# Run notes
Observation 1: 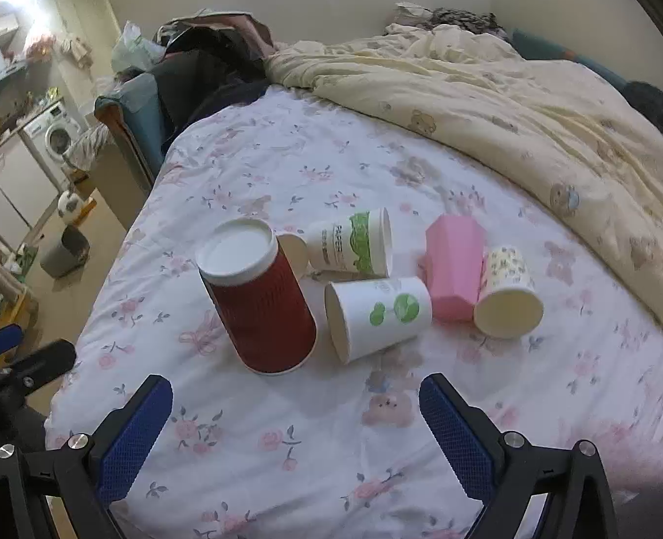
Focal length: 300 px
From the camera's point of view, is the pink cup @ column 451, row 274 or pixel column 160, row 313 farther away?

Pixel column 160, row 313.

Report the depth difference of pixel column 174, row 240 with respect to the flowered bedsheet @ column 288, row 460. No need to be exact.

184 mm.

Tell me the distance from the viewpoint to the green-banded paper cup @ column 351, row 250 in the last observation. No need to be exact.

293 mm.

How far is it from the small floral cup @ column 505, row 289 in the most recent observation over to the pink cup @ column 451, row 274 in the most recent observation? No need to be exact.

54 mm.

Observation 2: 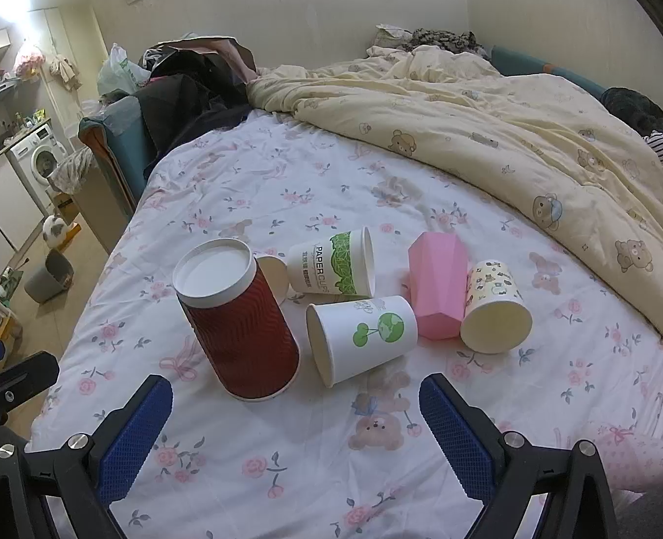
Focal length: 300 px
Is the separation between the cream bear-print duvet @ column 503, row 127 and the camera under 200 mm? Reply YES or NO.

NO.

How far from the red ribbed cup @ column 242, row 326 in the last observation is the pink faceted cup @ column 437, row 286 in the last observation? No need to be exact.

175 mm.

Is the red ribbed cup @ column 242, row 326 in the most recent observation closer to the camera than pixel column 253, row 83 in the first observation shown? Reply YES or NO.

YES.

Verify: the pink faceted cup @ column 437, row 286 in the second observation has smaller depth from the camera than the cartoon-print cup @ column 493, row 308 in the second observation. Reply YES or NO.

NO.

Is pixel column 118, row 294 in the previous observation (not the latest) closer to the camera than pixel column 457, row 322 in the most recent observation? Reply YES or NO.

NO.

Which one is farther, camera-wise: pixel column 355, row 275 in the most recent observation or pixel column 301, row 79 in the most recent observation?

Pixel column 301, row 79 in the most recent observation.

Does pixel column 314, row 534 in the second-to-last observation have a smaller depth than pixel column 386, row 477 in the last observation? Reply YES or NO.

YES.

